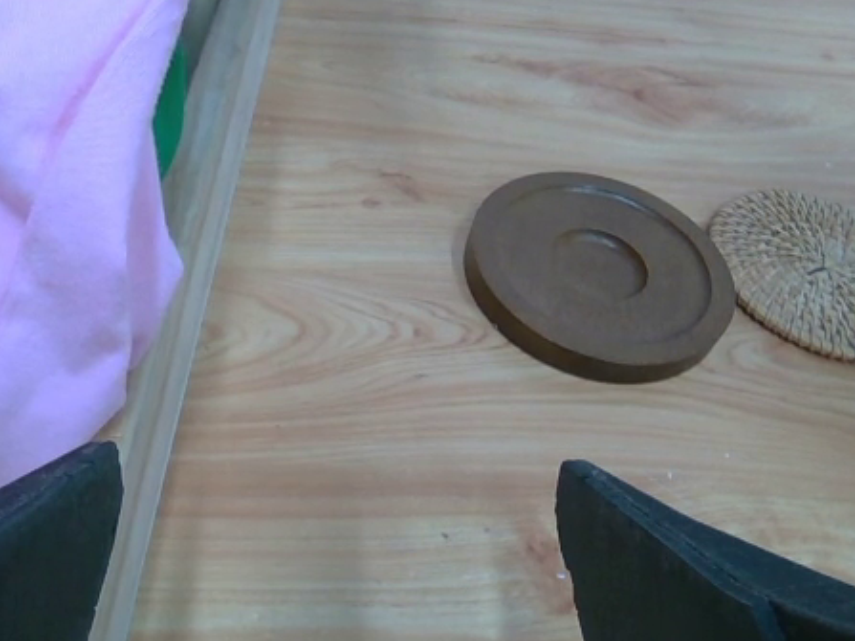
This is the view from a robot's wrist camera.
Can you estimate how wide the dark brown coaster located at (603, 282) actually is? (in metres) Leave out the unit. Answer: 0.106
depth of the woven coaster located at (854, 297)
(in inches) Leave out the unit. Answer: 12.3
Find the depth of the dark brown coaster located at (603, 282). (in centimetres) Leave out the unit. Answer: 30.3
